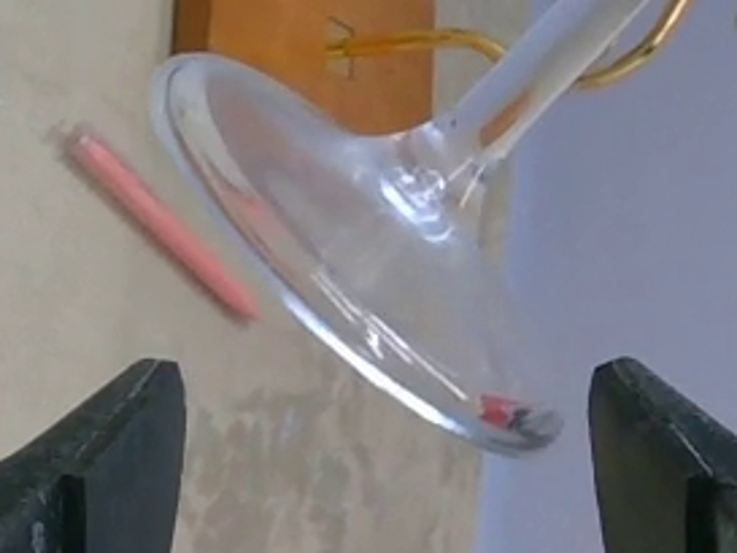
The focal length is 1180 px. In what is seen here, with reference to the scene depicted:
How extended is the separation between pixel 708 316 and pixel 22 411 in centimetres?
49.1

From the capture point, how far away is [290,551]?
56.7cm

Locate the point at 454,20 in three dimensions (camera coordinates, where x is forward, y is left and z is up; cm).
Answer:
(74.7, -5.6, 16.4)

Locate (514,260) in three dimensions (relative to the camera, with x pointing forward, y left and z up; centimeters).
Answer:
(84.3, -10.5, 1.2)

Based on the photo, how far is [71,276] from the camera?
0.439 m

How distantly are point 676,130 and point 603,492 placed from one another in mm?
710

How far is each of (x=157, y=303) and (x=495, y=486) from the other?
38.2 centimetres

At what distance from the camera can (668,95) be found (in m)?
0.824

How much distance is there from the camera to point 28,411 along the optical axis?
0.419 metres

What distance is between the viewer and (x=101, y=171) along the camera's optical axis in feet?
1.461

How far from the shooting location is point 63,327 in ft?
1.426

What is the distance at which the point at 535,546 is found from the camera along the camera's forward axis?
0.775 meters

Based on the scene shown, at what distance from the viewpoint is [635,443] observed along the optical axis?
0.396 feet

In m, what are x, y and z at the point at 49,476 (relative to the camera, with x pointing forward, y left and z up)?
(0.102, 0.027, -0.017)

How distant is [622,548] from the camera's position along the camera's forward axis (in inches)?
5.04

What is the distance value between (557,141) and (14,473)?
2.558 feet
